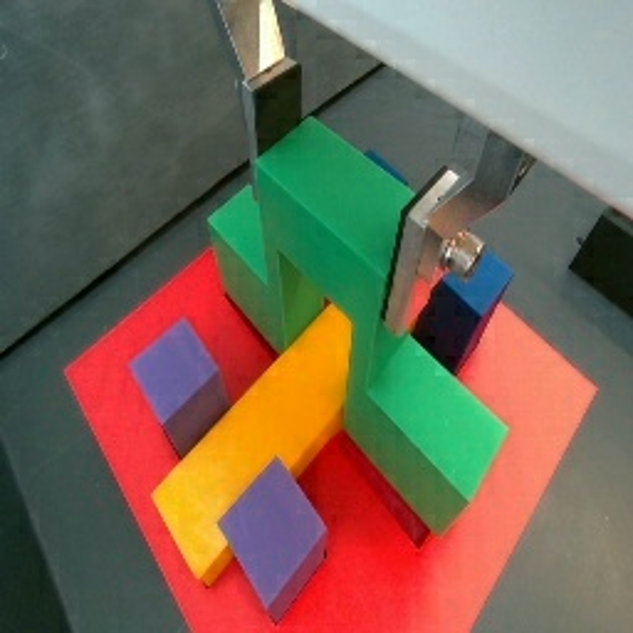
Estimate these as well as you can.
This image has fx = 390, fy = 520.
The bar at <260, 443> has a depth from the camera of 0.188 m.
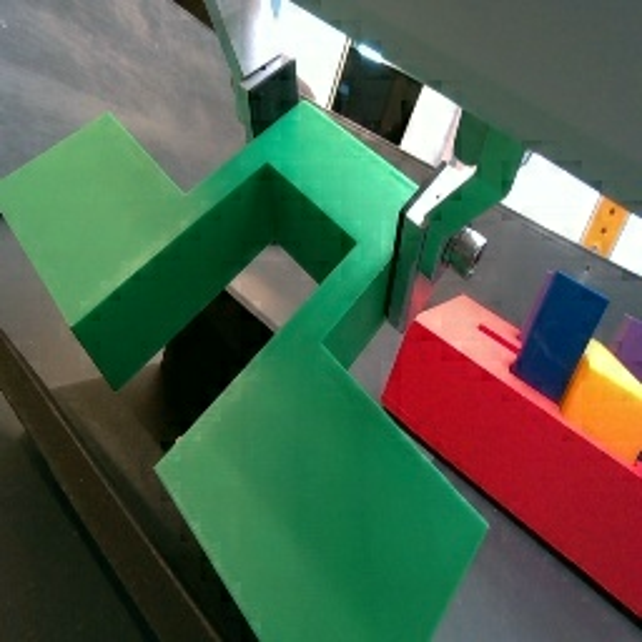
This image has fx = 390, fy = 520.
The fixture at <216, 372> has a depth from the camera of 0.170 m.
